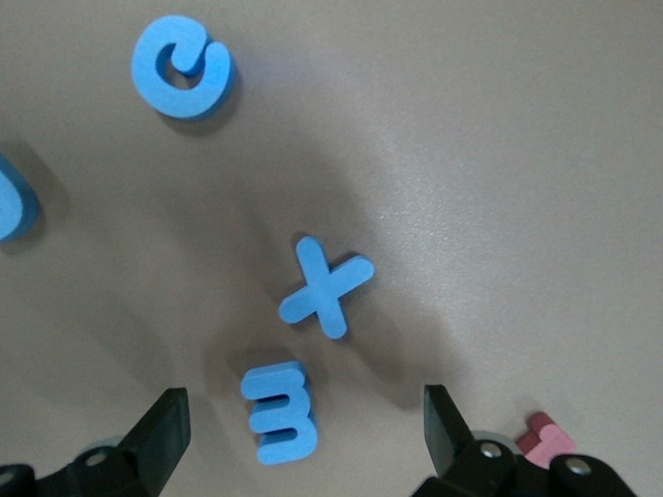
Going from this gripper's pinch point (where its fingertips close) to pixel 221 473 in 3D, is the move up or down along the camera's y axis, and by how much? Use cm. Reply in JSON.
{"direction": "down", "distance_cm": 2.9}

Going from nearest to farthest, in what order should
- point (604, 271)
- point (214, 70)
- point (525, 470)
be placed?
point (525, 470) → point (214, 70) → point (604, 271)

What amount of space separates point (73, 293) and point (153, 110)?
0.240 feet

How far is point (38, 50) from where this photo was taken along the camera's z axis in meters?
0.135

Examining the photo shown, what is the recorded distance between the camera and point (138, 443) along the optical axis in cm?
11.4

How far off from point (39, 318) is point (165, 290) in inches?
1.89

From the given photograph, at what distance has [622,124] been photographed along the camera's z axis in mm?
143

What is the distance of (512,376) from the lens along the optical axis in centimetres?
15.5

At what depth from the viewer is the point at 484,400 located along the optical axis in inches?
6.13

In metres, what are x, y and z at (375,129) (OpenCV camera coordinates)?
(0.015, -0.042, 0.141)

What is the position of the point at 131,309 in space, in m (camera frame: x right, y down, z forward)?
(-0.075, 0.022, 0.147)

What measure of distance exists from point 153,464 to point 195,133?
0.108m

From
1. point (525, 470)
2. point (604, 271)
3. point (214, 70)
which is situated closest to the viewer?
point (525, 470)

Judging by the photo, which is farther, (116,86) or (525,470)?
(116,86)

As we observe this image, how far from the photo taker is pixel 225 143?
14.1 cm

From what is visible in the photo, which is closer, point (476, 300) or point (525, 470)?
point (525, 470)

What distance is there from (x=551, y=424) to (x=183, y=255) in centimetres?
15.2

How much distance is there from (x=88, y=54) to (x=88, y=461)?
127 mm

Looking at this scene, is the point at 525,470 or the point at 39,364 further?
the point at 39,364

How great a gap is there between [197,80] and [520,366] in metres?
0.159

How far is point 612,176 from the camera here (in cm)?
14.6

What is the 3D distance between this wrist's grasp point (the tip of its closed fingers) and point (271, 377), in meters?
0.027

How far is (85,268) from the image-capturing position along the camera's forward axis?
0.145m

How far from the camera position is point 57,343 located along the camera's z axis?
0.148 metres

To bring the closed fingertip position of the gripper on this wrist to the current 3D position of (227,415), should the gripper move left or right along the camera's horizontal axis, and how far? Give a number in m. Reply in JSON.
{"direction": "left", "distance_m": 0.030}

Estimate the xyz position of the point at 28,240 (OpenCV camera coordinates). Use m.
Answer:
(-0.110, -0.003, 0.143)

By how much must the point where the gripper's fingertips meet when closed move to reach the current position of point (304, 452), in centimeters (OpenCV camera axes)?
(0.0, 1.6, -1.5)
